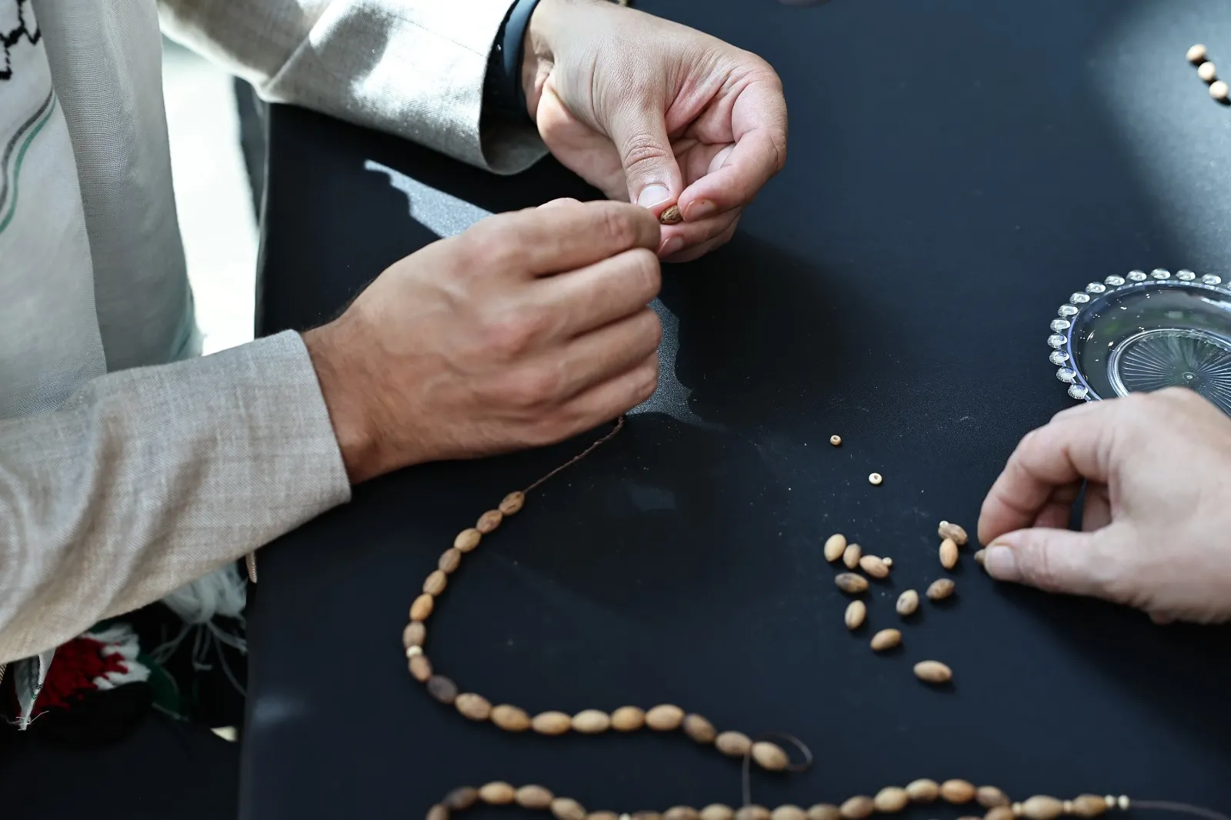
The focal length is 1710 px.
For this image, is the camera closer to the strand of prayer beads at pixel (553, 719) or not, when compared with the surface at (1090, 92)? True or false?
=> true
distance the strand of prayer beads at pixel (553, 719) and the surface at (1090, 92)
No need to be exact.
=> 21 in
Estimate depth: the surface at (404, 681). No need to be exact.
=> 28 in
Find the depth of the surface at (1128, 150). No need to be exact.
=> 38 in
Give me the depth of the surface at (1001, 365). No need to be exact.
=> 33 in
How far is the surface at (1001, 365) to the surface at (1128, 150)? No need to be exact.
=> 8 in
